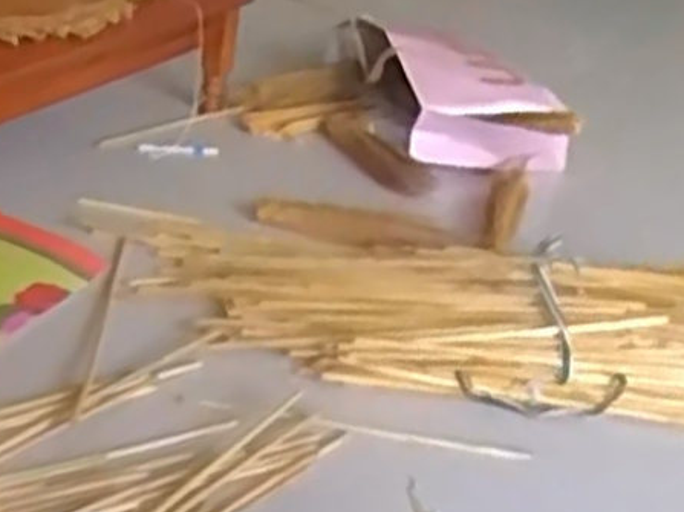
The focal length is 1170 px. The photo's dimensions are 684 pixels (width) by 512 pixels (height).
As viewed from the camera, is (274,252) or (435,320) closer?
(435,320)

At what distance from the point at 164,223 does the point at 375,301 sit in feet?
1.213

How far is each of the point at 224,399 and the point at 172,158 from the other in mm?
704

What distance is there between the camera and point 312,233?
172.4 cm

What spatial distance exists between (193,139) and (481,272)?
639 millimetres

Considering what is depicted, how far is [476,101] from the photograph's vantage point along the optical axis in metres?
1.954

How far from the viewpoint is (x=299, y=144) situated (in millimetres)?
2056

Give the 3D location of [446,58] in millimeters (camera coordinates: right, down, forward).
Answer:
(173, -333, 1990)

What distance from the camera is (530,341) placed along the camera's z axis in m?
1.480

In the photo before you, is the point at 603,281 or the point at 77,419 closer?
the point at 77,419

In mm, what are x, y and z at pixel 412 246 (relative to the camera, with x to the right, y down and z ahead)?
(96, -14, 1668)

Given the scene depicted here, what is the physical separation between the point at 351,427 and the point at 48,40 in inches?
28.88

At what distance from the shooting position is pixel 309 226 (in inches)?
68.46

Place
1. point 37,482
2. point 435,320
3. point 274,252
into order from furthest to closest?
point 274,252
point 435,320
point 37,482

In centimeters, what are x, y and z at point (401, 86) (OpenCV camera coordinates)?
(11.1, -32.3, 223.6)

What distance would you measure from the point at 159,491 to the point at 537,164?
1008 mm

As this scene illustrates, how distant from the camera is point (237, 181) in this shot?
2.003m

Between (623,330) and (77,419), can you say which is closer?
(77,419)

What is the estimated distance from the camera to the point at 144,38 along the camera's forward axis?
1.816m

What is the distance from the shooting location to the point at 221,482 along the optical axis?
125.2cm

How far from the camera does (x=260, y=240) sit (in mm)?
1693

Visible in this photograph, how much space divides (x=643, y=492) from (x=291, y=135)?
934mm

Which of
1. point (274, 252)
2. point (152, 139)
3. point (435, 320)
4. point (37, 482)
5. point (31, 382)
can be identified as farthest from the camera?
point (152, 139)
